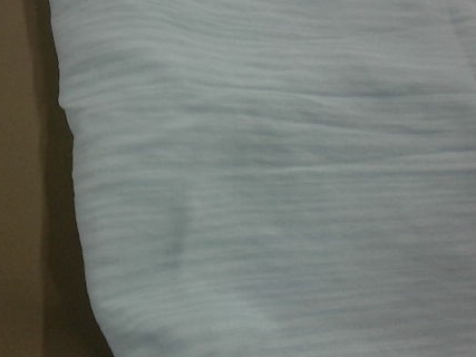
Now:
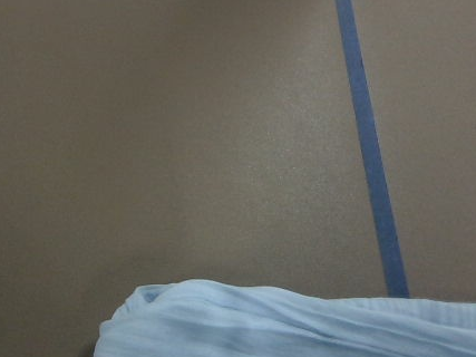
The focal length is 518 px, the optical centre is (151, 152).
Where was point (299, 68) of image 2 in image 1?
out of view
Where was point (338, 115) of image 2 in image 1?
out of view
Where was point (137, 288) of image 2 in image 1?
out of view
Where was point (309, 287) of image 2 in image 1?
out of view
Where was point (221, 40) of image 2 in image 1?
out of view
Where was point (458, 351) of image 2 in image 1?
out of view
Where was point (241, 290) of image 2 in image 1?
out of view
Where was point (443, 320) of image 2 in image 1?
out of view
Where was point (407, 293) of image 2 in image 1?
out of view
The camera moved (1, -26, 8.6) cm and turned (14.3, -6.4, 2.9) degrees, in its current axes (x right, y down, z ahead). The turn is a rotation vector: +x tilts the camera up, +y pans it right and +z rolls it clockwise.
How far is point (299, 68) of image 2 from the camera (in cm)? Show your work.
Same point in image 1: out of view, so can't triangulate
Depth by eye ≈ 28.7 cm
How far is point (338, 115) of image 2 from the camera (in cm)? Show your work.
Same point in image 1: out of view, so can't triangulate
Depth by eye ≈ 27.5 cm
